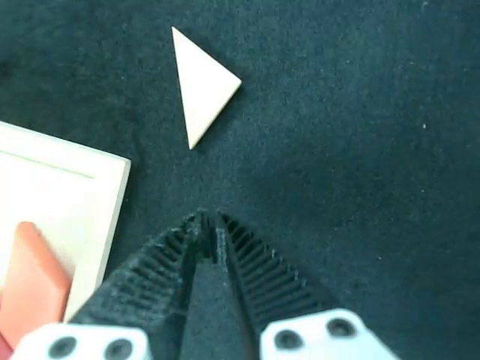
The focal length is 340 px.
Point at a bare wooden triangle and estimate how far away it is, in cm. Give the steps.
Position in the image: (202, 82)
Edge pixels: (179, 88), (239, 78)
Size in the image = √((239 − 179)² + (88 − 78)²) = 61 px
Real size ≈ 2.4 cm
Depth = focal length × real size ÷ size in the image = 340 × 2.4 ÷ 61 = 13.4 cm
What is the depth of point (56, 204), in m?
0.15
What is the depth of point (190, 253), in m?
0.11
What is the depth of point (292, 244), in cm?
15.2
